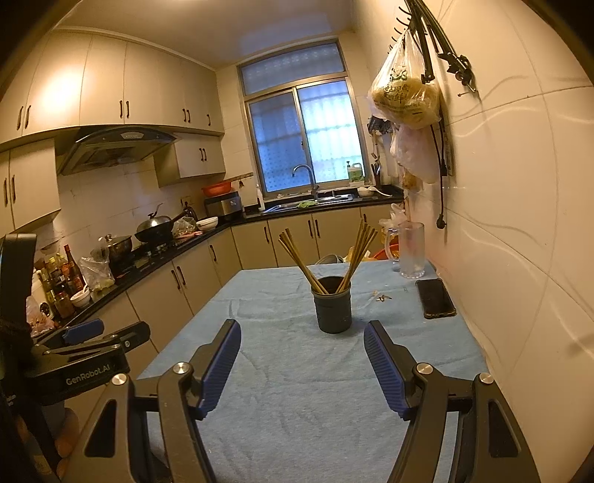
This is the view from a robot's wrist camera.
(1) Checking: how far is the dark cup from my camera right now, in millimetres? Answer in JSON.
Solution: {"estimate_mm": 439}
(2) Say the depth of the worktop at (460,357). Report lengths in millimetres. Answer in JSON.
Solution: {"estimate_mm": 307}
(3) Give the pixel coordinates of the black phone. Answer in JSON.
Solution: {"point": [435, 298]}
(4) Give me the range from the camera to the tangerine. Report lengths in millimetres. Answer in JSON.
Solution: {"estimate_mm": null}
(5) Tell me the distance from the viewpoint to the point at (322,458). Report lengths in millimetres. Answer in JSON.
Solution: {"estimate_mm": 212}
